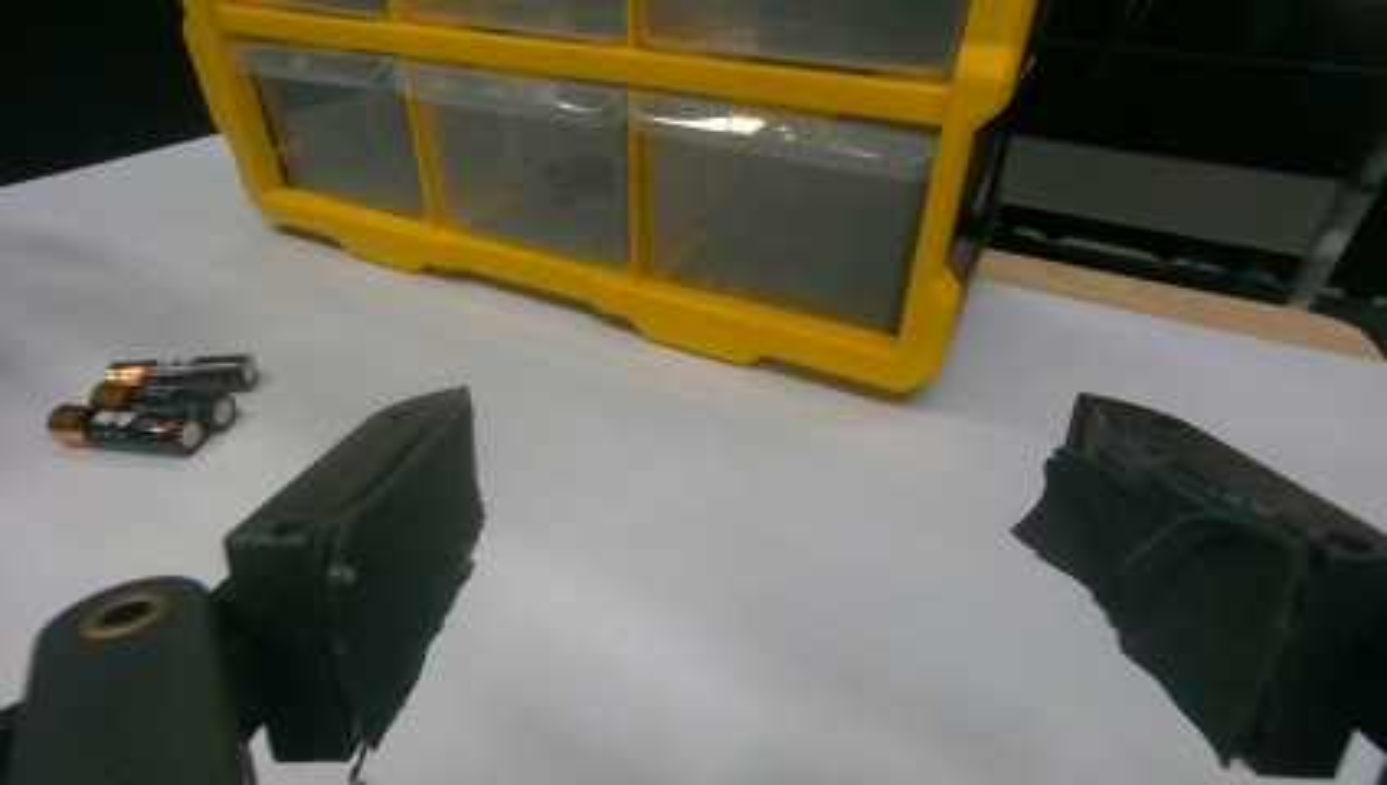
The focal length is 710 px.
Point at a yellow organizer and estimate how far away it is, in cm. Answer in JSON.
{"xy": [701, 165], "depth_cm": 28.3}
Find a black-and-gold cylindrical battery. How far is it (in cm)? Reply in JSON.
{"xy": [83, 426], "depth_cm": 24.7}
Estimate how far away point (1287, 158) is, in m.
1.407
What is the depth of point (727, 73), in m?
0.253
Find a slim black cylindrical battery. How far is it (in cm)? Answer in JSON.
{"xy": [171, 400], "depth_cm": 25.6}
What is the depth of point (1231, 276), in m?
1.618
